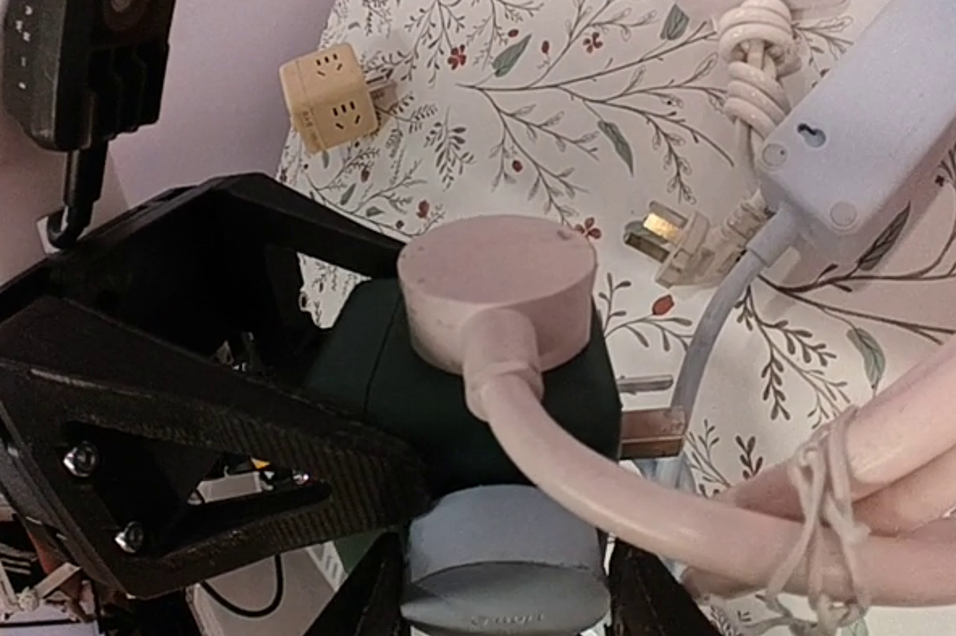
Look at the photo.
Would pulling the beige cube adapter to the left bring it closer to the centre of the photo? No
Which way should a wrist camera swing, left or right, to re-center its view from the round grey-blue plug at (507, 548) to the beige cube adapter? Left
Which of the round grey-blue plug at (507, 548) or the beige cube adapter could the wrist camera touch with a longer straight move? The beige cube adapter
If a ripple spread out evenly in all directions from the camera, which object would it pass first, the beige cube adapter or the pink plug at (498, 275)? The pink plug
